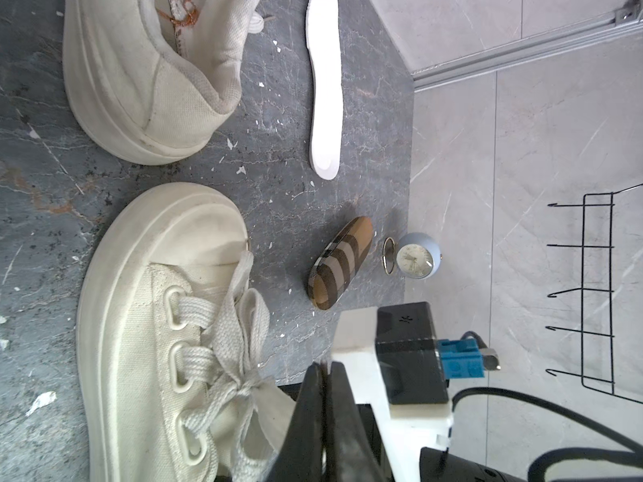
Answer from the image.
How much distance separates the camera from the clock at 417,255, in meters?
Around 0.522 m.

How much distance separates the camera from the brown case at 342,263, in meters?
Around 0.348 m.

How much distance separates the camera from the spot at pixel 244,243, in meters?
Around 0.201 m.

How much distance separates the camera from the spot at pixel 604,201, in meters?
Around 0.504 m.

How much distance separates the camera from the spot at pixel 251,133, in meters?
Around 0.268 m.

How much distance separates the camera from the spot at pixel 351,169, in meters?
Around 0.428 m.

